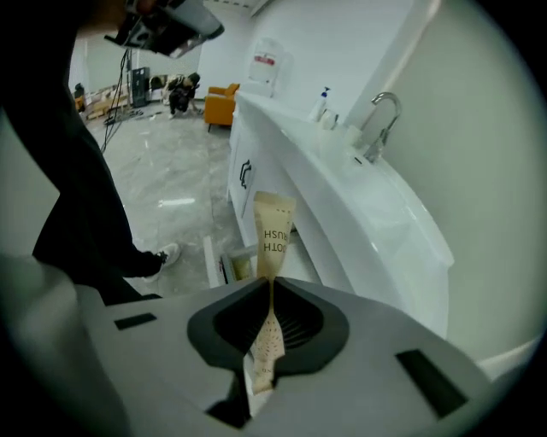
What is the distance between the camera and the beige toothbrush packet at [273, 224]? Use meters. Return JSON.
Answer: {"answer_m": 0.117}
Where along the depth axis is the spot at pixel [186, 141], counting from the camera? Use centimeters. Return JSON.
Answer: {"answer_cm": 134.6}
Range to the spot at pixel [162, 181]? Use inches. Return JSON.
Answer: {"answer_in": 36.6}
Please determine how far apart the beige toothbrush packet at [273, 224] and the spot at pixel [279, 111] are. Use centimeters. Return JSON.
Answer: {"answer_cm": 56.9}
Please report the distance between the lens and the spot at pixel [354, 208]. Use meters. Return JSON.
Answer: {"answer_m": 0.138}
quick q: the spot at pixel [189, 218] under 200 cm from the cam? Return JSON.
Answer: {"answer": true}
